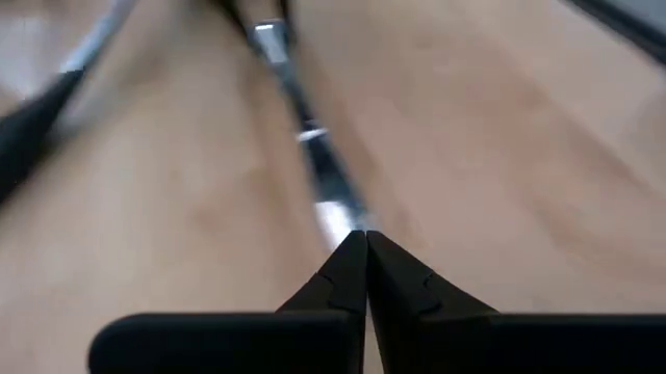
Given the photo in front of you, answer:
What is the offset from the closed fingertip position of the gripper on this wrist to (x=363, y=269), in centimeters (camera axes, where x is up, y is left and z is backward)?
(0.1, 0.4, 3.2)

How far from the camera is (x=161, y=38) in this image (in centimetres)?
26.1

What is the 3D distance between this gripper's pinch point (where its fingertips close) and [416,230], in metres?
0.045

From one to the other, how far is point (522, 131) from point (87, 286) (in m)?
0.222

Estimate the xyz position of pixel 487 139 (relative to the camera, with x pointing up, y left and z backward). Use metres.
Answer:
(0.025, -0.075, -0.167)

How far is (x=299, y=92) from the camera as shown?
203mm

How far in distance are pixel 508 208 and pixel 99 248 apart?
0.639ft

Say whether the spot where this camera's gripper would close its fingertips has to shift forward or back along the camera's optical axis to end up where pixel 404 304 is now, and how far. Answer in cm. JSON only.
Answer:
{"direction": "back", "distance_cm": 4.7}

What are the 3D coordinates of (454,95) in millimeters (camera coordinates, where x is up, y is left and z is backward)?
(53, -65, -186)

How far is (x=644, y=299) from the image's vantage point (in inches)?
4.74

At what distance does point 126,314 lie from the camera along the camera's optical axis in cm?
14.5

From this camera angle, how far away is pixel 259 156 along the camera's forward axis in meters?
0.182

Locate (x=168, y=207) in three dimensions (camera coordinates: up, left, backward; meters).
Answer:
(-0.009, 0.087, -0.173)

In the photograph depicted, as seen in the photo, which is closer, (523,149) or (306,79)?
(523,149)

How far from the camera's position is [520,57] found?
0.194 meters

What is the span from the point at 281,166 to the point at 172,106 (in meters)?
0.096

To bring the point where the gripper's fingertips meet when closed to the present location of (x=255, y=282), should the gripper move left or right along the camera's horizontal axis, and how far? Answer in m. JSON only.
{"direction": "left", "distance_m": 0.045}

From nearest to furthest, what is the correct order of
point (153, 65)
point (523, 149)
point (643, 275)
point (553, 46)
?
point (643, 275)
point (523, 149)
point (553, 46)
point (153, 65)

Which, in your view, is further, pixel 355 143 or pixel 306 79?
pixel 306 79

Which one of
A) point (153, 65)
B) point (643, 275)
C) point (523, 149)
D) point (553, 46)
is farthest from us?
point (153, 65)

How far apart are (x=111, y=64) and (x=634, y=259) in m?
0.333

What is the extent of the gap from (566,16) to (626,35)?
3.5cm

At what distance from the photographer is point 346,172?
168 millimetres

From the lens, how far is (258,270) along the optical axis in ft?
0.484

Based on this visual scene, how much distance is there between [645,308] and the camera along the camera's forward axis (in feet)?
0.390

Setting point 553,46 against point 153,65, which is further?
point 153,65

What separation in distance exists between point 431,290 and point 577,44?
0.671 ft
